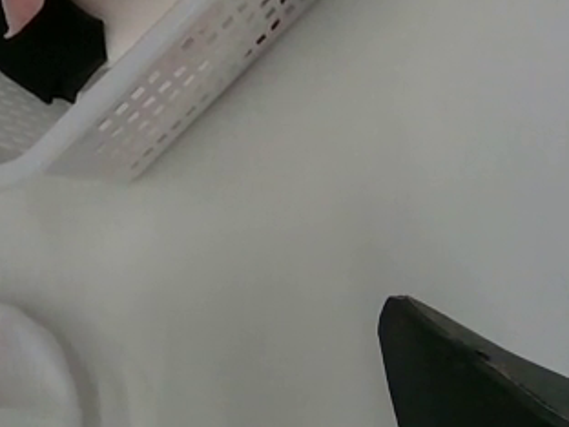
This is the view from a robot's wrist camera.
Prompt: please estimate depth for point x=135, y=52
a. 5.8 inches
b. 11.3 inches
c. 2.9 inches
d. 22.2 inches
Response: b

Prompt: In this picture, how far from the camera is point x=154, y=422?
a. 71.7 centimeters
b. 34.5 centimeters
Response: b

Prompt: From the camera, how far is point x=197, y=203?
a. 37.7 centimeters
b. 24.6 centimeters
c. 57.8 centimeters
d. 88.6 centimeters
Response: a

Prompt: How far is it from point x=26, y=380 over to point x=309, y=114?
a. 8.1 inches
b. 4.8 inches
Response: a

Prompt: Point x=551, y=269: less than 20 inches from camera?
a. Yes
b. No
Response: a

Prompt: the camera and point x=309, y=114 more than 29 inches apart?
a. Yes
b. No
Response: b

